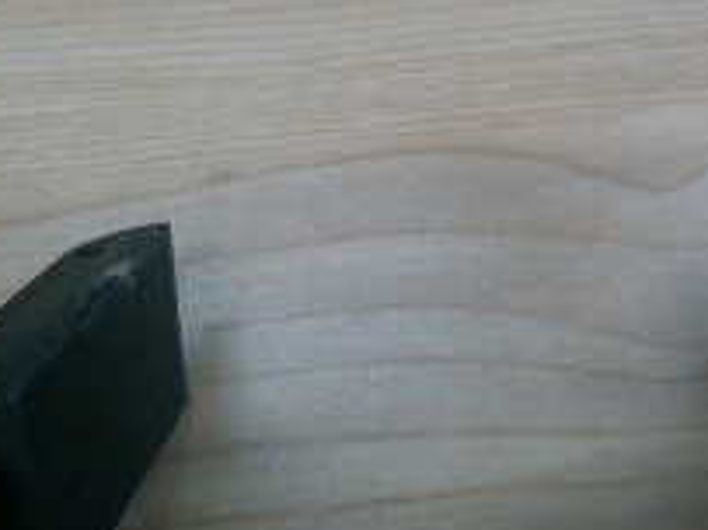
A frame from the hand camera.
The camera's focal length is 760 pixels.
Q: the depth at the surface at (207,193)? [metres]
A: 0.119
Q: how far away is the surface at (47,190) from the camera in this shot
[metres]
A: 0.121
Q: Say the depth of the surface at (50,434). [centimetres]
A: 6.8
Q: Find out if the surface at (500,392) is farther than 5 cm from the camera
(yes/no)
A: yes
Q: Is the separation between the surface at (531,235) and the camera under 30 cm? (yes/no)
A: yes
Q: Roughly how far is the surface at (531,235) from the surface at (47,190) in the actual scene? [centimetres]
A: 7.5
